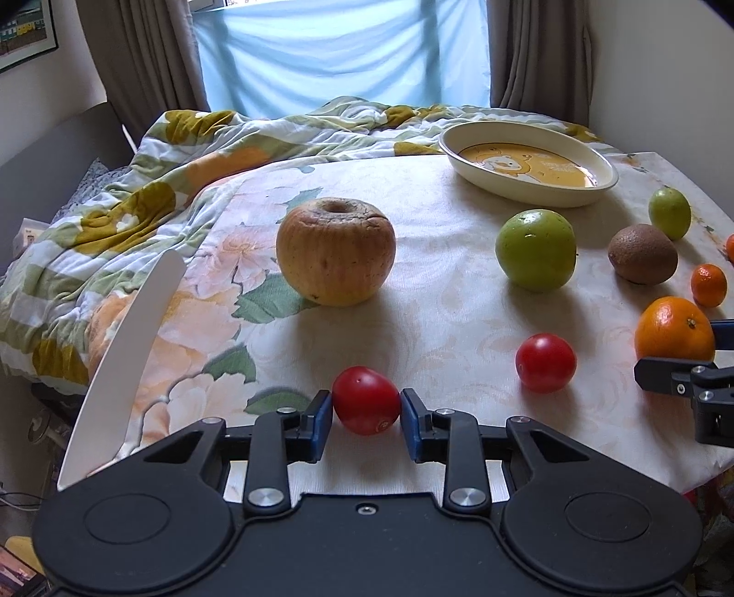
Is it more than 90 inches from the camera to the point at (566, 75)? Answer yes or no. No.
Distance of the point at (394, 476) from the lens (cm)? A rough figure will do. About 14 centimeters from the camera.
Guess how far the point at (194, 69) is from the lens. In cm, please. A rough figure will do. I'd estimate 100 centimeters.
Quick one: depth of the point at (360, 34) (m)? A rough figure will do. That's 1.09 meters.
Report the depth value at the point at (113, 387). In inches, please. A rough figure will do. About 6 inches from the camera.
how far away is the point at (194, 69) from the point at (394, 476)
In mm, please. Just about 1584 millimeters.
